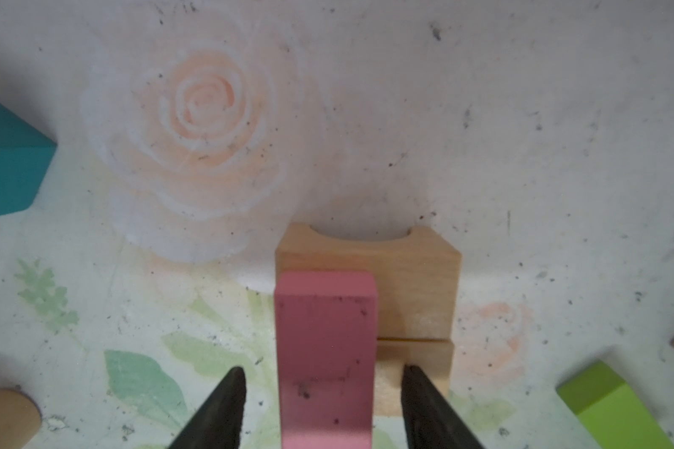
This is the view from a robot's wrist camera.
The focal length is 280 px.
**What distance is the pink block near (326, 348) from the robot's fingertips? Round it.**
2 centimetres.

